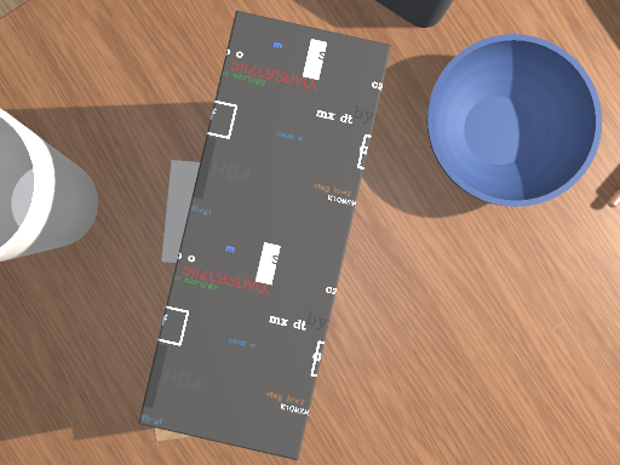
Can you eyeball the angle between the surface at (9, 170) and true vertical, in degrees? 7°.
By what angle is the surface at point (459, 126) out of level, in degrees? 26°.
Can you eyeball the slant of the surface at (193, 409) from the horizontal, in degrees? 0°.
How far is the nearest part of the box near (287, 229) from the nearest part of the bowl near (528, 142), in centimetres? 3.4cm.
